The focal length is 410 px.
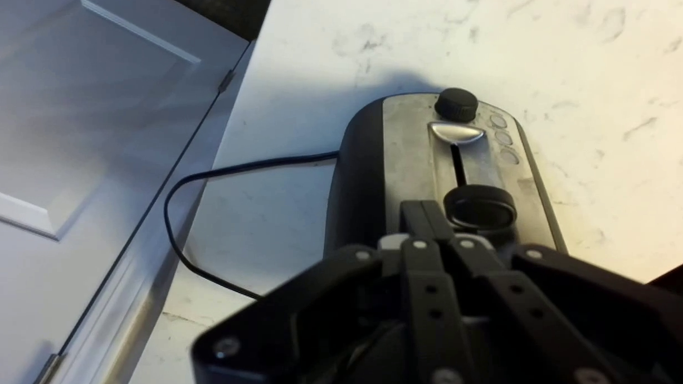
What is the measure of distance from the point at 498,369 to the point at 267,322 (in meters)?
0.050

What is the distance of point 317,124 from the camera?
35.7 centimetres

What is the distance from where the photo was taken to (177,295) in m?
0.570

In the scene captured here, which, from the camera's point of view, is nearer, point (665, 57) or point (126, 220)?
point (665, 57)

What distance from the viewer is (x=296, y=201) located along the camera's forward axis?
42.4cm

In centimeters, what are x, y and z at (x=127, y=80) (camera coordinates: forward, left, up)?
(91.6, 47.3, 24.7)

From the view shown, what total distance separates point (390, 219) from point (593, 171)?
260 mm

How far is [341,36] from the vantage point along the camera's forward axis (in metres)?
0.301

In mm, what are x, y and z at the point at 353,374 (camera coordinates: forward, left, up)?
(82, -2, -37)

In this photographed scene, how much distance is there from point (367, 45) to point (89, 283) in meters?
0.549

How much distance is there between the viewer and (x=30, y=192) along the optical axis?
650 millimetres

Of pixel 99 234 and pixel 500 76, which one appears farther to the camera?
pixel 99 234

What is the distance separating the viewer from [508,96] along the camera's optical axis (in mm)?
324

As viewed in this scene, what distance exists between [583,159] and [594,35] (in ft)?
0.392

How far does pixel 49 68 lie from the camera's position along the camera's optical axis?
2.729ft

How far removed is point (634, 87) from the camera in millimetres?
311

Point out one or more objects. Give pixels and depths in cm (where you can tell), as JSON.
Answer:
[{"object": "counter", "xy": [630, 130], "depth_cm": 33.9}, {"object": "black dial", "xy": [457, 105], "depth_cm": 27.8}, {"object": "silver crescent", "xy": [458, 132], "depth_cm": 27.6}, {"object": "toaster lever", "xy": [480, 206], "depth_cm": 21.9}, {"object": "power cord", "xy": [268, 161]}]

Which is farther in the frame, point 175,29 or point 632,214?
point 175,29
